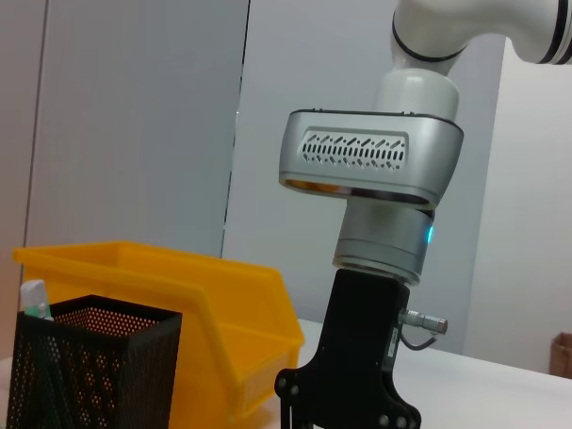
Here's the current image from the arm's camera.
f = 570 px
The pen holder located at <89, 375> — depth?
Roughly 12.5 inches from the viewpoint.
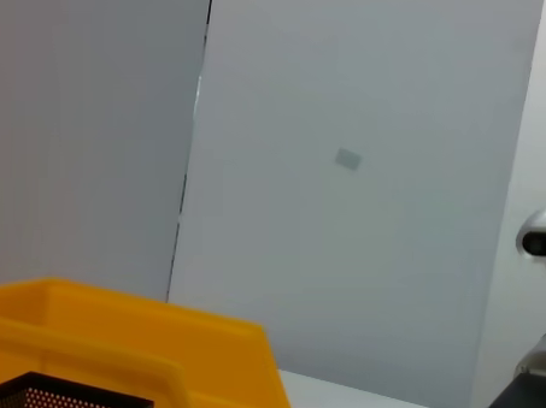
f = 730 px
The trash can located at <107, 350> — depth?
Roughly 16.4 inches from the viewpoint.
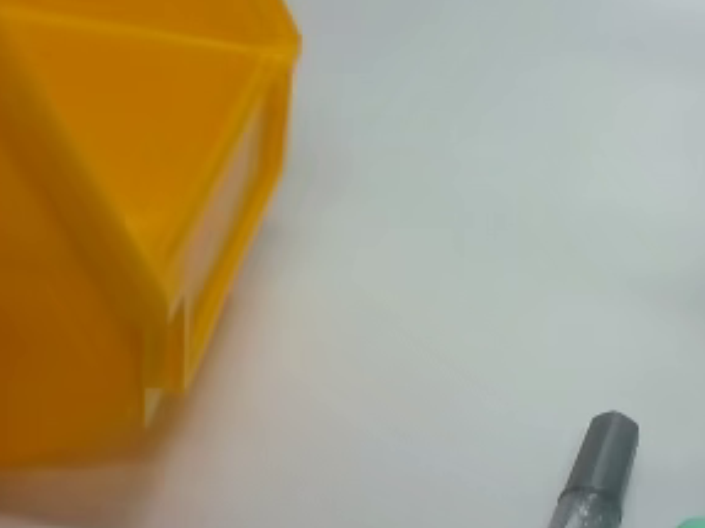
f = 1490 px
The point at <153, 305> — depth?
Roughly 11.5 inches from the viewpoint.
